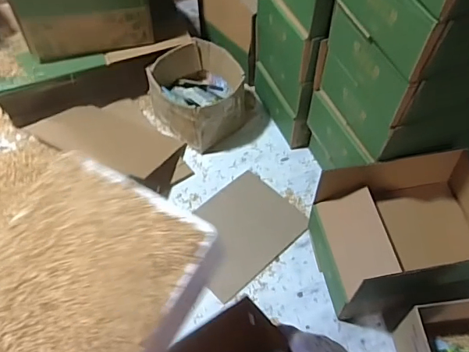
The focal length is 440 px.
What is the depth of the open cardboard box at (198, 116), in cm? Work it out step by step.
Edge pixels: (168, 51), (230, 135)
True size ≈ 22.9 cm
Size in pixels = √((230 - 168)² + (135 - 51)²) = 104 px
Depth = focal length · true size / size in pixels = 440 · 22.9 / 104 = 96.9 cm
